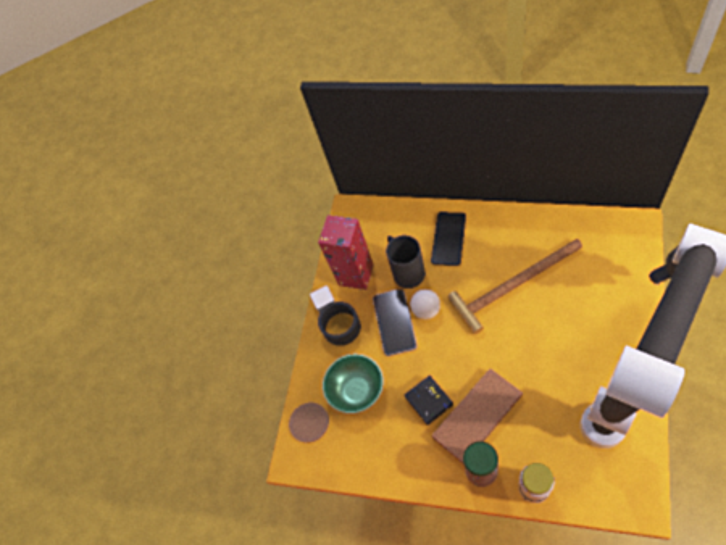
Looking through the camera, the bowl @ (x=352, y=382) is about 1.3 metres away.
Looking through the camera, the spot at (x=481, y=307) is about 1.4 metres away.
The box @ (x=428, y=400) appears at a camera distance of 1.3 metres.
